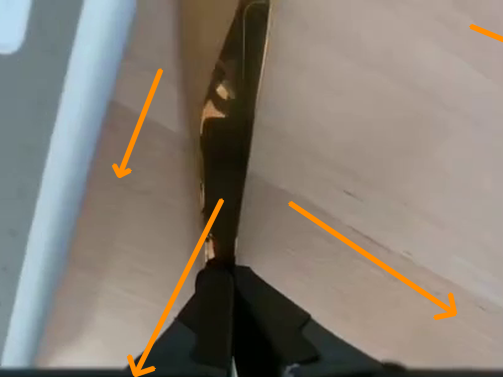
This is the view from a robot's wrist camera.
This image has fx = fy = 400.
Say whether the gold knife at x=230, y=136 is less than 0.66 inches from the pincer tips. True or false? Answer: False.
